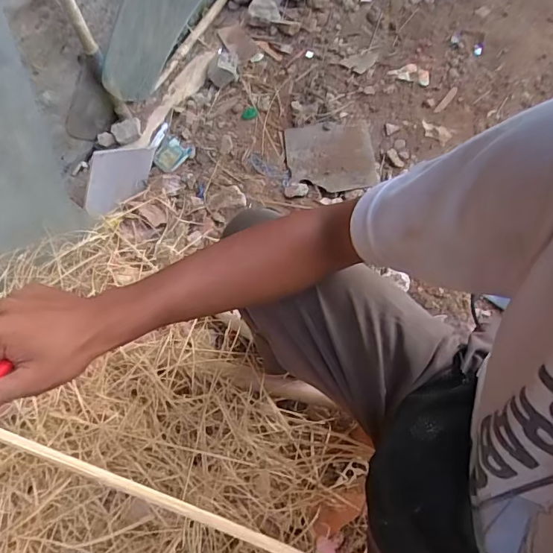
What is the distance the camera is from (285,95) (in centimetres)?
121.8

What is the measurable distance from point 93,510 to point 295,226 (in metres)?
0.653

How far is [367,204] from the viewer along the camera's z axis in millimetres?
399

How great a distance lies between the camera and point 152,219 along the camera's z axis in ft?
3.488

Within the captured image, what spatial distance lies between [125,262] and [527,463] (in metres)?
0.819

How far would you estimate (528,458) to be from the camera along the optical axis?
33.8 centimetres

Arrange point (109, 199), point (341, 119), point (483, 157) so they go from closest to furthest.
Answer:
1. point (483, 157)
2. point (109, 199)
3. point (341, 119)

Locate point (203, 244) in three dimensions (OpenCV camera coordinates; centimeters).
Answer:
(-16.5, -7.3, 103.3)

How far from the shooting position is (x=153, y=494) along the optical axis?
288 mm

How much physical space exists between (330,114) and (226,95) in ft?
0.923

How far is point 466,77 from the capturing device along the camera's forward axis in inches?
49.90

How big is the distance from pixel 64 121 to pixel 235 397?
73.2cm

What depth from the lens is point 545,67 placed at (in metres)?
1.266

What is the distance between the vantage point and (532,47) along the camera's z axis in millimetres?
1303

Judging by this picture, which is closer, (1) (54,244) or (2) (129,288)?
(2) (129,288)

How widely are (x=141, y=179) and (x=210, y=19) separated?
0.555 m

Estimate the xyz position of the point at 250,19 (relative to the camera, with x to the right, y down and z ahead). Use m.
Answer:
(-0.072, -0.726, 1.294)

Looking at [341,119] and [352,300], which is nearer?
[352,300]

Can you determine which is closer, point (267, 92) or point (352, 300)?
point (352, 300)

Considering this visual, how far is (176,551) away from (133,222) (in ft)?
2.172

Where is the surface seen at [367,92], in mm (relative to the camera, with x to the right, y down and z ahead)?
(240, -486, 1215)

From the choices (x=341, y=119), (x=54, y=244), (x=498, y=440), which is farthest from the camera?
(x=341, y=119)

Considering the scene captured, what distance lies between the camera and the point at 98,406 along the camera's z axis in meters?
0.803
